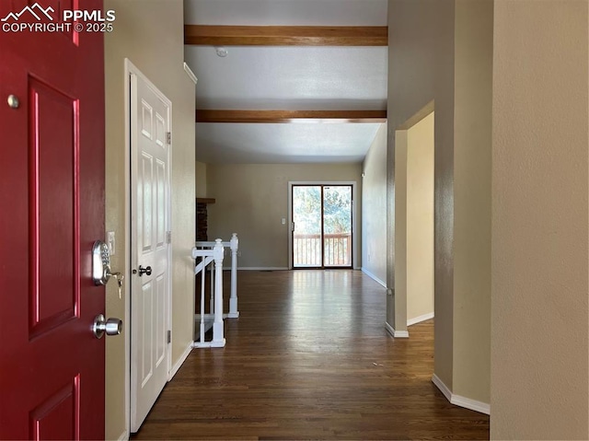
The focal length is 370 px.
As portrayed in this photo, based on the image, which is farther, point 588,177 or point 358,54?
point 358,54

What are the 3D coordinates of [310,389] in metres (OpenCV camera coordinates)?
(0.11, 1.19, 2.61)

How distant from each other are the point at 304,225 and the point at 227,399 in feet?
21.7

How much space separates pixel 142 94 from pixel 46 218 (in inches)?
61.9

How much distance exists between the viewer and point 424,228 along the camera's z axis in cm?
450

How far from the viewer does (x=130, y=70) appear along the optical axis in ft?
6.47

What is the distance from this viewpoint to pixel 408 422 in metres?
2.21

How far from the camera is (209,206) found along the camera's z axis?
8.90m

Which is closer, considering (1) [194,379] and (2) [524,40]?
(2) [524,40]

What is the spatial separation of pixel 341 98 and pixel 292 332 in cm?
349

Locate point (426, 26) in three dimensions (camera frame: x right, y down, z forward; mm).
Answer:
(1034, -1521, 2906)

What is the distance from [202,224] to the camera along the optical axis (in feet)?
26.6

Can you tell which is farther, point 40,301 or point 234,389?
point 234,389

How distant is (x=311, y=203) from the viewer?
29.4 feet

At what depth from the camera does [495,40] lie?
3.54 ft

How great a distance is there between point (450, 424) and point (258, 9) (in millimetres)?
3872

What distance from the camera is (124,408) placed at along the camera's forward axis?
197 centimetres

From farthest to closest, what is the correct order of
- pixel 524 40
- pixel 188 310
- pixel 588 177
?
pixel 188 310 > pixel 524 40 > pixel 588 177

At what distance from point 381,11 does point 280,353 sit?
11.7 ft

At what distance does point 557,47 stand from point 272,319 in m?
4.08

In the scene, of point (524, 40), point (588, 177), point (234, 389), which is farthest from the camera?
point (234, 389)

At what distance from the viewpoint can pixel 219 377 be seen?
2.81 meters

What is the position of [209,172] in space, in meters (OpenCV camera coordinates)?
(-2.04, -1.15, 8.88)
